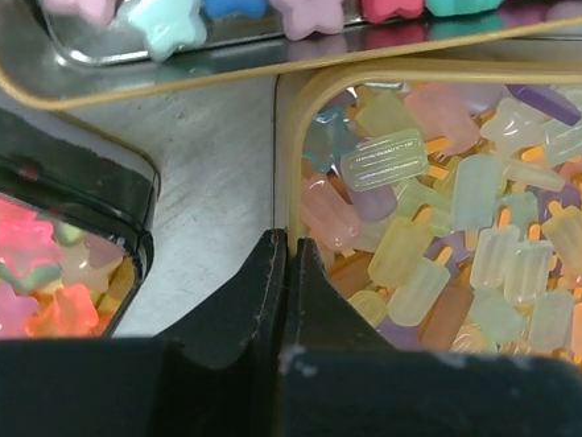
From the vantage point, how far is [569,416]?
0.031 metres

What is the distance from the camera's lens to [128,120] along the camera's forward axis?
0.548ft

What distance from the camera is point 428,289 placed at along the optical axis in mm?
188

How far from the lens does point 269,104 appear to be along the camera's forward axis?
0.560ft

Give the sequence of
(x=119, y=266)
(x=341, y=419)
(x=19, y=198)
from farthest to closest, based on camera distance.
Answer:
(x=119, y=266) → (x=19, y=198) → (x=341, y=419)

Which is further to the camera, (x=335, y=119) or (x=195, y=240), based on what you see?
(x=195, y=240)

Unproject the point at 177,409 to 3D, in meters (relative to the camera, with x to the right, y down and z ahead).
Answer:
(-0.009, 0.015, 0.043)

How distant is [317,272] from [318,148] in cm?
6.1

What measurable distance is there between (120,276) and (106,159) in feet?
0.140

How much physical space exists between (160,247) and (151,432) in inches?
6.25

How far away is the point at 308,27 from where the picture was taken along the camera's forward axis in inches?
5.88

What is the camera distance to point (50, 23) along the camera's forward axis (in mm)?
148

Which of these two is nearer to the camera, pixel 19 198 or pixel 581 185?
pixel 19 198

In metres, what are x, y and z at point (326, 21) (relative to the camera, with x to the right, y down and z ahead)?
(0.011, -0.058, 0.149)

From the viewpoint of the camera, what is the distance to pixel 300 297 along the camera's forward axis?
0.097 m

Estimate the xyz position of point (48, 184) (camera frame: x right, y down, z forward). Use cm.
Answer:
(-5.8, -0.8, 12.6)

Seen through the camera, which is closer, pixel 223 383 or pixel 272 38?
pixel 223 383

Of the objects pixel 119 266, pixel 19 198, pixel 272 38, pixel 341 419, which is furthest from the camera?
pixel 119 266

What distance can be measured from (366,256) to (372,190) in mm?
24

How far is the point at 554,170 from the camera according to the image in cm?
17.4

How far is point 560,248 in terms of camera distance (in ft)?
0.613

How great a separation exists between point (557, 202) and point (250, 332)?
0.142 m

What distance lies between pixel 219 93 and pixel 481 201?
0.095 metres
